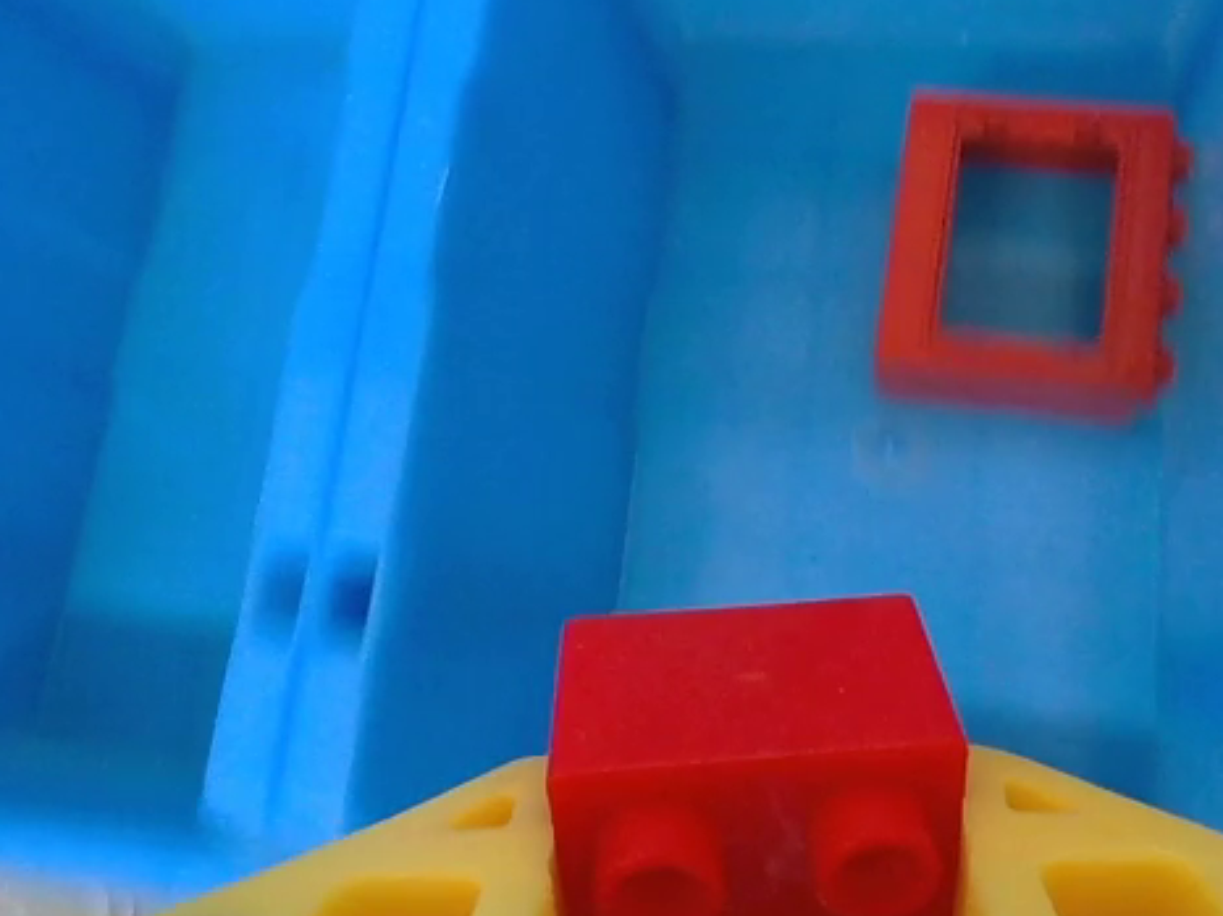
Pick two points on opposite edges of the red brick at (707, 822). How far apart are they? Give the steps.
Actual size ≈ 2.9 cm
Opposite edges: (555, 822), (961, 822)
Size in the image = 961 - 555 = 406 px
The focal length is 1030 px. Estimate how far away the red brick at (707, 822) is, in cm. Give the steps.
Depth = focal length · actual size / size in the image = 1030 · 2.9 / 406 = 7.4 cm
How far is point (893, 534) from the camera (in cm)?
24.2
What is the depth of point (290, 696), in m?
0.14
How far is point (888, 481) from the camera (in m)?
0.24
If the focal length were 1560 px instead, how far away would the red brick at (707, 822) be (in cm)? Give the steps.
Depth = focal length · actual size / size in the image = 1560 · 2.9 / 406 = 11.1 cm
